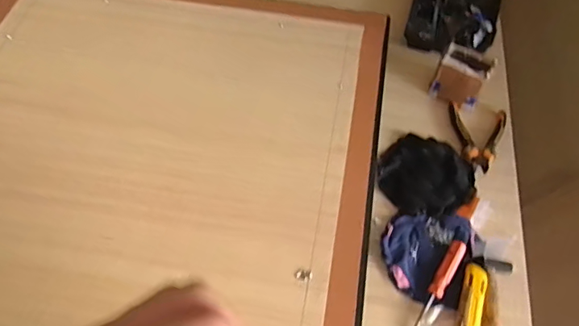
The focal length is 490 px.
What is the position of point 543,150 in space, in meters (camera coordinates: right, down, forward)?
(0.824, -0.040, 1.540)

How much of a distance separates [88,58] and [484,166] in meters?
0.701

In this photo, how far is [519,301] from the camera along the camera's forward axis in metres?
0.684

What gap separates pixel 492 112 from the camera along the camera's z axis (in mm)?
851

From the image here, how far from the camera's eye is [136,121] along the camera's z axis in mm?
820

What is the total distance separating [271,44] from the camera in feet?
3.004

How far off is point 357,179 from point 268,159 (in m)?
0.148

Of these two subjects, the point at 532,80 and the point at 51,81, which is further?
the point at 532,80

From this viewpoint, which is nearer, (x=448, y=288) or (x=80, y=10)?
(x=448, y=288)

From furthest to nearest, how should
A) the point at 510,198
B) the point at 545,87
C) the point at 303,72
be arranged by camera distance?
the point at 545,87 → the point at 303,72 → the point at 510,198

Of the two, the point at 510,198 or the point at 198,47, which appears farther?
the point at 198,47

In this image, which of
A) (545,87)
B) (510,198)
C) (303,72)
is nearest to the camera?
(510,198)

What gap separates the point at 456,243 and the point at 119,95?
0.591 m

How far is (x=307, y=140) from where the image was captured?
2.602 ft

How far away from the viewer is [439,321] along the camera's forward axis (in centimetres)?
66.6

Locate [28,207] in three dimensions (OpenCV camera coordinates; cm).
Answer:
(-36.7, 6.3, 72.1)

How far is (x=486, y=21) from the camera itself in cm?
95.2

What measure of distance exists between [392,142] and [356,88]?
0.111 m

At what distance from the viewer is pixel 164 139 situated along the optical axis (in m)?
0.805

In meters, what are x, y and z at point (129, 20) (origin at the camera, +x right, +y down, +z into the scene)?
(-0.298, -0.266, 0.928)

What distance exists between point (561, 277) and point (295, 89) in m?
0.989

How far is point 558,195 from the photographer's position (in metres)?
1.433

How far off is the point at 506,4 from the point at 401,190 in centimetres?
142.8
